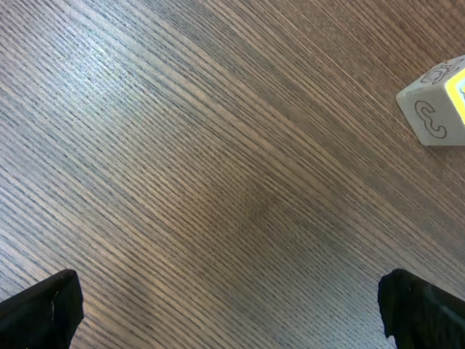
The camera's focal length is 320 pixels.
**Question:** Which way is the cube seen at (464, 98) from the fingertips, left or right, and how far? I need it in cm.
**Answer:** right 9.2 cm

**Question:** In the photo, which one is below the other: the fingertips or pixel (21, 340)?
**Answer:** pixel (21, 340)

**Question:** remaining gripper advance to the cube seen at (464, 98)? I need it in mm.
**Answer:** 55 mm

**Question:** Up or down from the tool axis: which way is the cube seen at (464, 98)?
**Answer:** up

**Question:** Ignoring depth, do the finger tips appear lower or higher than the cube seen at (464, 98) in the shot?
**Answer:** lower

